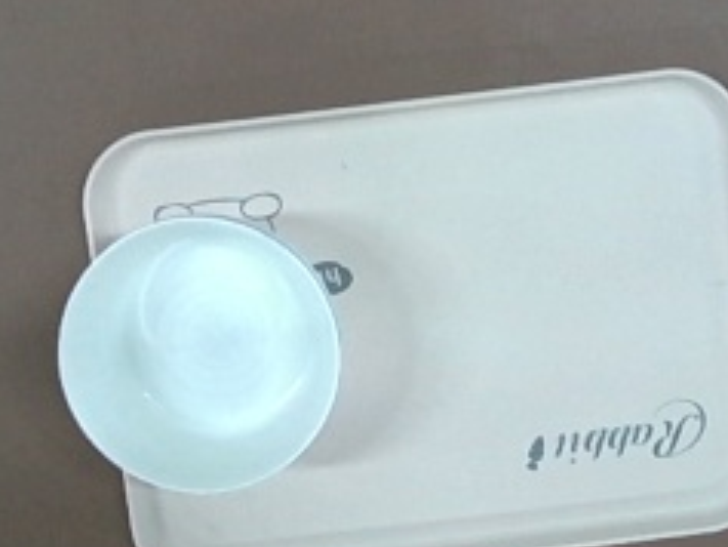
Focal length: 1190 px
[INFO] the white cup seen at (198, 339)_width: 11.9 centimetres
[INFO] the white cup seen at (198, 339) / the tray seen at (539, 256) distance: 16.1 centimetres
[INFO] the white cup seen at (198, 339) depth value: 54.1 centimetres
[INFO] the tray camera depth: 55.5 centimetres
